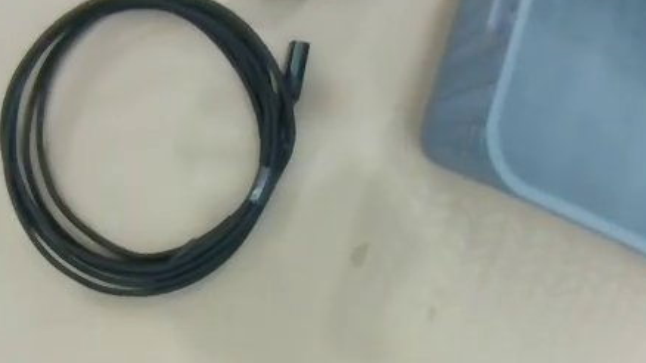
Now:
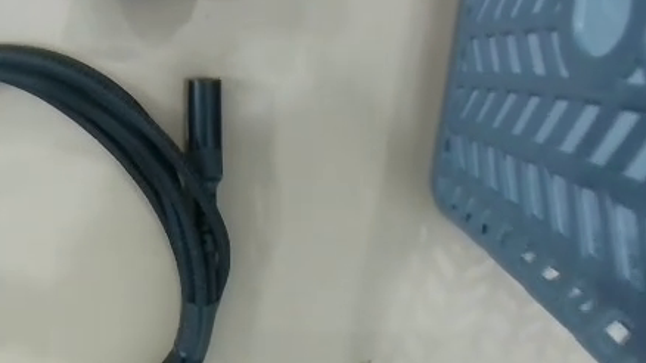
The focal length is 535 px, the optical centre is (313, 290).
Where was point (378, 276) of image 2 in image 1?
[380, 186]
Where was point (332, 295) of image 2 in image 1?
[349, 193]
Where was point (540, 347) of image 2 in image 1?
[486, 267]
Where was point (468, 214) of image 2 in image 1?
[436, 140]
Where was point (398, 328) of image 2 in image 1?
[388, 226]
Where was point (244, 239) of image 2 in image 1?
[302, 145]
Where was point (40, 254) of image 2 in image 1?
[172, 129]
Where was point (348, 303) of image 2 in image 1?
[358, 200]
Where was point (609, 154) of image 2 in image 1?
[492, 70]
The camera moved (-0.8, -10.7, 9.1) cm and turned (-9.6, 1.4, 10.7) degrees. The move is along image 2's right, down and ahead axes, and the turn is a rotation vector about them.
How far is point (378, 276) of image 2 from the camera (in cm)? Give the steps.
Match in image 1: (380, 186)
Lens distortion: small
Without the rotation = (380, 186) rotated by (9.6, -1.4, -10.7) degrees = (340, 80)
Shift in y = 80 − 276 = -196 px
Pixels from centre = 80 − 290 = -210 px
Depth = (focal length × move down − pixels from centre × move ahead) / shift = (535 × (-10.7) − (-210) × 9.1) / (-196) = (-5724.5 − (-1911)) / (-196) = -3813.5 / (-196) = 19.5 cm
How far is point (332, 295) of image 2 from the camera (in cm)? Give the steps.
Match in image 1: (349, 193)
Lens distortion: small
Without the rotation = (349, 193) rotated by (9.6, -1.4, -10.7) degrees = (309, 93)
Shift in y = 93 − 295 = -202 px
Pixels from centre = 93 − 290 = -197 px
Depth = (focal length × move down − pixels from centre × move ahead) / shift = (535 × (-10.7) − (-197) × 9.1) / (-202) = (-5724.5 − (-1792.7)) / (-202) = -3931.8 / (-202) = 19.5 cm
